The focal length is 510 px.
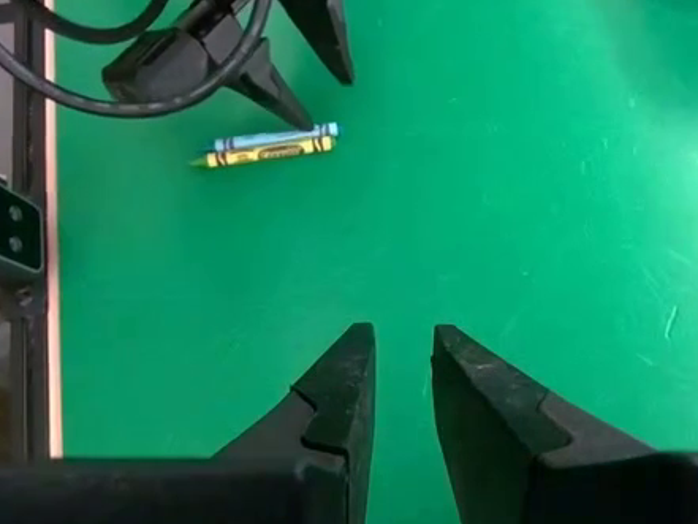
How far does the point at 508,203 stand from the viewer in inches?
12.53

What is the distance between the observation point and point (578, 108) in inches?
13.42

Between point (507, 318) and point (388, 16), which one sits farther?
point (388, 16)

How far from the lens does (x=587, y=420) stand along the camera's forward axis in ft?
0.22

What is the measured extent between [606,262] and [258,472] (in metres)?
0.32

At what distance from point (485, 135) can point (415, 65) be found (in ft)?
0.23

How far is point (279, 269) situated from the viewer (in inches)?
11.98

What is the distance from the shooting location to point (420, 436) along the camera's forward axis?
0.899 feet

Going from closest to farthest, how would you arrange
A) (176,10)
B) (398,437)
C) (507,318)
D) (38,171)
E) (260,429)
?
(260,429)
(398,437)
(507,318)
(38,171)
(176,10)

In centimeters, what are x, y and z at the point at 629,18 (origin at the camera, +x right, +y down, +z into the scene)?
(20.3, -17.6, 36.6)

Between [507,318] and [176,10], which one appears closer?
[507,318]

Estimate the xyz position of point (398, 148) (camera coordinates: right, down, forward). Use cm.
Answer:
(3.2, -7.3, 33.1)

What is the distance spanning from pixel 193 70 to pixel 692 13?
361 millimetres

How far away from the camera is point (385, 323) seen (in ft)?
0.96

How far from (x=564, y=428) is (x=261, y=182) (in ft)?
0.92

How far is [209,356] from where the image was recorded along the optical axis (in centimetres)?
28.8

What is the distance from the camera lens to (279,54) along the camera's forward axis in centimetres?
35.5

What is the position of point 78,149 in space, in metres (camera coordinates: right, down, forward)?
(-0.171, -0.071, 0.330)

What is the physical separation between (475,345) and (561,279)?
23.1 cm

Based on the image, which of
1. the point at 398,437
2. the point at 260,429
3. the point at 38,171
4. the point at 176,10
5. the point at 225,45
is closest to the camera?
the point at 260,429

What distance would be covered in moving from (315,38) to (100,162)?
0.507 feet

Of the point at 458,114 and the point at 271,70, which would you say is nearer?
the point at 271,70

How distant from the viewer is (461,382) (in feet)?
0.28
